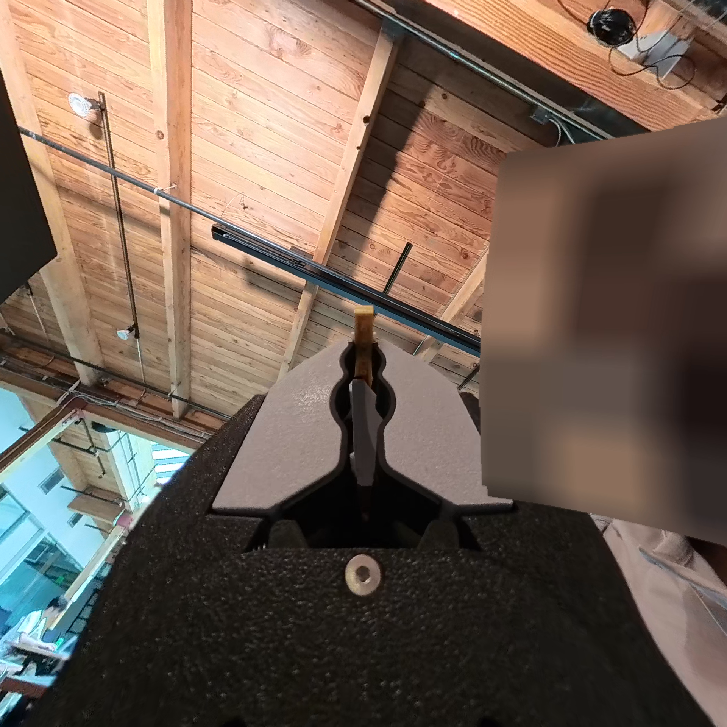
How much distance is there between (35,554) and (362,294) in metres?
6.803

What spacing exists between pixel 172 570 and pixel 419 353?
307.4cm

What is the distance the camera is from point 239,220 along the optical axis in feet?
8.700

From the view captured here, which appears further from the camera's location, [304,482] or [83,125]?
[83,125]

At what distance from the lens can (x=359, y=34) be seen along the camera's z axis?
5.868 feet

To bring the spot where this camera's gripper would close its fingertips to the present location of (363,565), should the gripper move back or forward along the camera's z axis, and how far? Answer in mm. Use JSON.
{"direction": "back", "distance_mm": 92}

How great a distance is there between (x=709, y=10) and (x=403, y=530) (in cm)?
212.2

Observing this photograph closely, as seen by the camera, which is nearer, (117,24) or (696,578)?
(696,578)

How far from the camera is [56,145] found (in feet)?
6.789

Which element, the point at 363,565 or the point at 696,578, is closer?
the point at 363,565

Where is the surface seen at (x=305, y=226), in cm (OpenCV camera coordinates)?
(-49.4, -116.8, 259.5)

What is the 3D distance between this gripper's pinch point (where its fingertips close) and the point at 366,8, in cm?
249.8

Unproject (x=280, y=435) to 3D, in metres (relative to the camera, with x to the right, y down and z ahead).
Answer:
(-0.022, 0.019, 0.081)

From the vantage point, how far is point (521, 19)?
38.33 inches

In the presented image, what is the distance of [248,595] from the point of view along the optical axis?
4.8cm

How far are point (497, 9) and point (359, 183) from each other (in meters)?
1.444

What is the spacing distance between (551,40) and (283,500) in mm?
1566

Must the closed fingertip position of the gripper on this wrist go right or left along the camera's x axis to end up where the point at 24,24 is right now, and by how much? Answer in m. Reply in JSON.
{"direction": "left", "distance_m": 2.269}

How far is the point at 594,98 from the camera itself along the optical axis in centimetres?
115.4

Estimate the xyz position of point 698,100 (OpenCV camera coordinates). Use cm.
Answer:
(177.0, -139.0, 161.0)

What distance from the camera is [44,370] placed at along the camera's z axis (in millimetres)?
4123

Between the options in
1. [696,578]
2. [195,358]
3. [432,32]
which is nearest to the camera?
[696,578]

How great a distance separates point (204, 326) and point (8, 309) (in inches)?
102.54

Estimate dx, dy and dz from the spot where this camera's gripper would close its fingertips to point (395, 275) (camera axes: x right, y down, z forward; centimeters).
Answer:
(28.0, -76.2, 252.7)

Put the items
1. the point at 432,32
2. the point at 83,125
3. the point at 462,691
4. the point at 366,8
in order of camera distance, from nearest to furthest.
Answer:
the point at 462,691 < the point at 432,32 < the point at 366,8 < the point at 83,125

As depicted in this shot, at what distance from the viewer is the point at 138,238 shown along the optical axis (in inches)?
115.18

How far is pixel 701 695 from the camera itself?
0.160 meters
